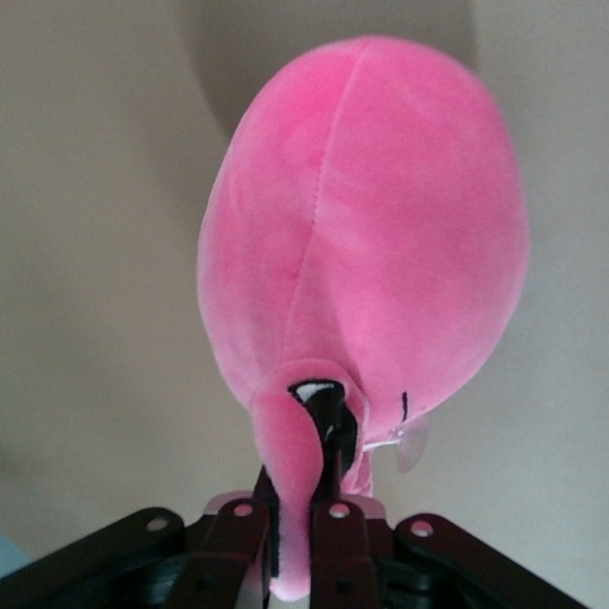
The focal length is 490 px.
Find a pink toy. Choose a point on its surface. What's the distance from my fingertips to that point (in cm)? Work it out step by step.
Where the fingertips would meet: pixel (302, 495), depth ≈ 16.4 cm
Pink toy: pixel (368, 229), depth ≈ 16.6 cm
Ahead = object depth − fingertip depth = 16.6 − 16.4 = 0.2 cm
Right of the fingertips ≈ 2.2 cm
Down from the fingertips ≈ -9.0 cm
Total distance = √(ahead² + right² + down²) = √(0.2² + 2.2² + (-9.0)²) = 9.3 cm
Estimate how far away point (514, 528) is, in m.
0.52
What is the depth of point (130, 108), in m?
0.31
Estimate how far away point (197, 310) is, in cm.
40.5
